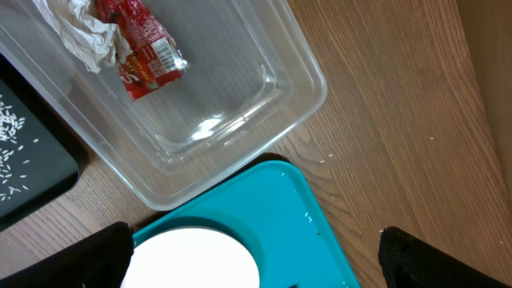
Looking down the gripper's axis, the fingertips are behind the red wrapper by 20 cm.
The gripper is lined up with the red wrapper once it moves 11 cm to the left and 3 cm up.
